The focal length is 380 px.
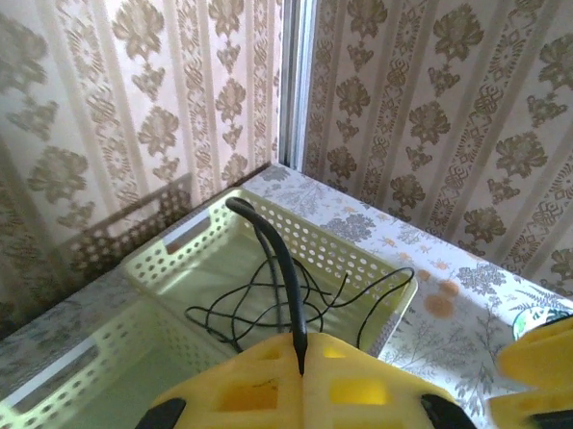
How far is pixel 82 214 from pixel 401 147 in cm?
50.1

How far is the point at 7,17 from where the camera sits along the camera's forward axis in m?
0.34

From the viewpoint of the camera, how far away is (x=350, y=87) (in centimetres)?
64.8

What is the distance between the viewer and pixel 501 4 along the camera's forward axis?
0.46 metres

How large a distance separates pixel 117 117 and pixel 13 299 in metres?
0.25

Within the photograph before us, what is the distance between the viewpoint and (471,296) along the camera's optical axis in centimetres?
52.7

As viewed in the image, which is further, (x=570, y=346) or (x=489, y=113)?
(x=489, y=113)

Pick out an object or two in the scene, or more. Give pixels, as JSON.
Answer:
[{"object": "black cable", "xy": [285, 276]}]

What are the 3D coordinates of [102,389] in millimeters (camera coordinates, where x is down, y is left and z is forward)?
(188, 198, 403)

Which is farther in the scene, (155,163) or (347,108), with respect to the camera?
(347,108)

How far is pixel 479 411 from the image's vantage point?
0.41 m

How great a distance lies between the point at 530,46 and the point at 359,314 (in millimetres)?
404

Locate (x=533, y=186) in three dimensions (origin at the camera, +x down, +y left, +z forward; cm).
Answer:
(-4.2, -36.4, 53.7)

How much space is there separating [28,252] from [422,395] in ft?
1.66

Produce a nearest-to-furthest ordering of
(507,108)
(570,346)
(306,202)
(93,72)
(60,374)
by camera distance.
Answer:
1. (570,346)
2. (60,374)
3. (93,72)
4. (507,108)
5. (306,202)

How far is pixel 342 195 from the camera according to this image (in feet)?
2.28

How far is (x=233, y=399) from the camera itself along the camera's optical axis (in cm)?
7.3

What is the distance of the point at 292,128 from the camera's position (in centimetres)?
74.3
